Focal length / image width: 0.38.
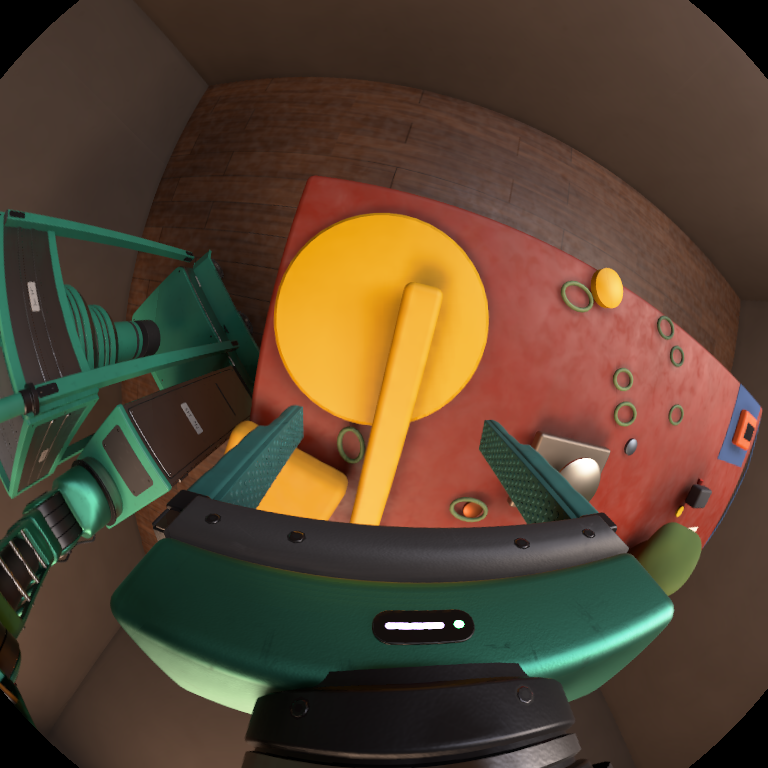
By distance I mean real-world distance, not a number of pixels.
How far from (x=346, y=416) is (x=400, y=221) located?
0.287m

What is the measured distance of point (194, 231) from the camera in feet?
3.470

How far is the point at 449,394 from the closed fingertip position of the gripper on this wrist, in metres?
0.225

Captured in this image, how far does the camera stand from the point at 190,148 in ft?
3.126

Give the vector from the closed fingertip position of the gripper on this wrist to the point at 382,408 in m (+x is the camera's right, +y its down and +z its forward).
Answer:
(-0.009, 0.000, 0.183)

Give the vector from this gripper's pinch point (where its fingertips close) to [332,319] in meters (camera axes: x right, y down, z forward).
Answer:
(-0.077, -0.120, 0.187)

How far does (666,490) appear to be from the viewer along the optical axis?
1.595ft

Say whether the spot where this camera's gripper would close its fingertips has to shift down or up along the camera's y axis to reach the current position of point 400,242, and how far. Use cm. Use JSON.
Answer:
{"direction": "up", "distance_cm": 22.5}

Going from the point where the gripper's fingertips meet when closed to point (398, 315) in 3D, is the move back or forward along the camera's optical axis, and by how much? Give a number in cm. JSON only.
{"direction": "forward", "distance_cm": 15.5}

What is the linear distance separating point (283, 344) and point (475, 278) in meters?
0.285

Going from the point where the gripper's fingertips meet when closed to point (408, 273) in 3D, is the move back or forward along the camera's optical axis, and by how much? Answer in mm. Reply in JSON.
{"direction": "forward", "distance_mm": 174}

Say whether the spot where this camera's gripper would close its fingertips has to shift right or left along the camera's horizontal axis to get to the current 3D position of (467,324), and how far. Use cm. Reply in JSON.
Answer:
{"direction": "right", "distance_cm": 10.9}

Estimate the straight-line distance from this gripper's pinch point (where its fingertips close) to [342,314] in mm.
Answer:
234

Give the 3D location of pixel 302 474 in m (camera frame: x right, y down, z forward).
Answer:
(-0.119, 0.132, 0.406)

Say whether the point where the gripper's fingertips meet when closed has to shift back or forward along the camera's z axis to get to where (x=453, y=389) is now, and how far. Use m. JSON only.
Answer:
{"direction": "forward", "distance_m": 0.206}

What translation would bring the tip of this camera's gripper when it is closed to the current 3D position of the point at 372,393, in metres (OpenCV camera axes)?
(-0.023, -0.019, 0.208)

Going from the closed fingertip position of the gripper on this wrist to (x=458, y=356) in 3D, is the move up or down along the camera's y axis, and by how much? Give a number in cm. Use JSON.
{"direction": "up", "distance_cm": 7.1}

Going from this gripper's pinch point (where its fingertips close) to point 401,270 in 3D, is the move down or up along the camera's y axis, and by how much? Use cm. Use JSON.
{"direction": "up", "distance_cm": 18.6}

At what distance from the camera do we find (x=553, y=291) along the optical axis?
0.401 m

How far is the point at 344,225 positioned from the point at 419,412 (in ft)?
0.936
